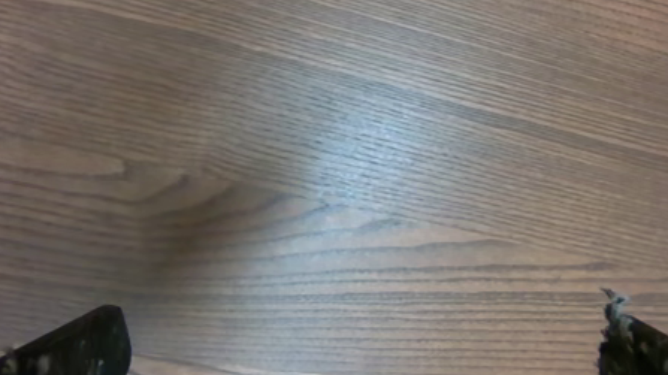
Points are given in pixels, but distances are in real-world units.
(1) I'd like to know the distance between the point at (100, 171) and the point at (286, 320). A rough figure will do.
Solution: 16 cm
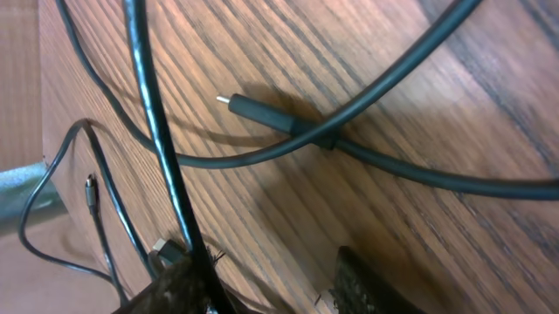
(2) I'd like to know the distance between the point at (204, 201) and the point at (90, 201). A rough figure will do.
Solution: 16 cm
